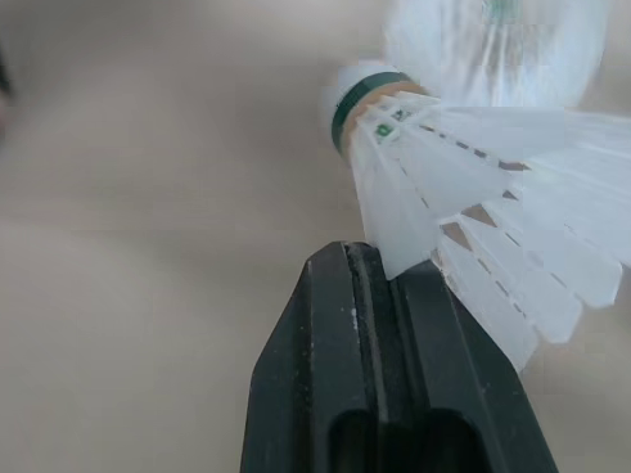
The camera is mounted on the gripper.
Could you estimate how far the fragile-looking shuttlecock @ [485, 194] is from the camera? 78 millimeters
Could you estimate how far pixel [513, 0] is from the camera? 158 millimeters
Could you estimate how far pixel [617, 354] is from the camera? 111 millimeters
Could you estimate how far pixel [578, 294] is from the camera? 109 millimeters
Could you estimate how far pixel [517, 19] is from the camera? 156 millimeters
